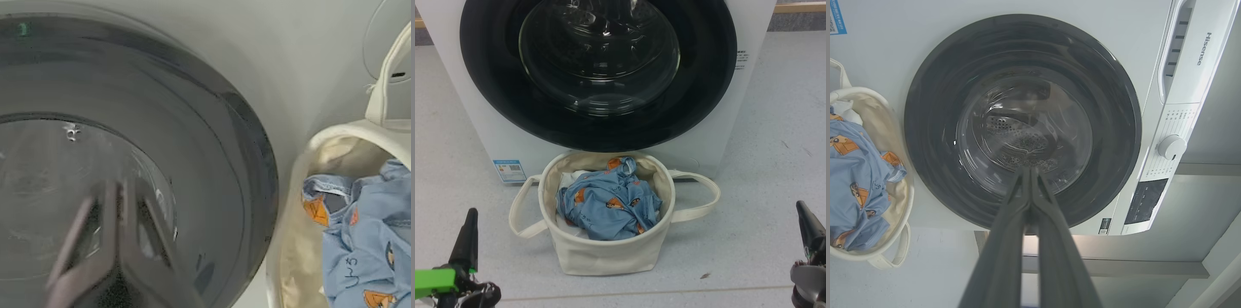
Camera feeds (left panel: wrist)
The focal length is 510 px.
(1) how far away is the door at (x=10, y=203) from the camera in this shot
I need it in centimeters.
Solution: about 47.1 centimeters
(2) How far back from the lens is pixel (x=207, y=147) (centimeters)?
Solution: about 43.1 centimeters
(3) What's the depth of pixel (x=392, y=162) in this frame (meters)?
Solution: about 0.457 meters
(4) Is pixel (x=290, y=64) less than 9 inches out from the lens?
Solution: no
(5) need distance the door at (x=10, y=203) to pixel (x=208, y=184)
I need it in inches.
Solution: about 7.5 inches
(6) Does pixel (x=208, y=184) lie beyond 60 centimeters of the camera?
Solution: no
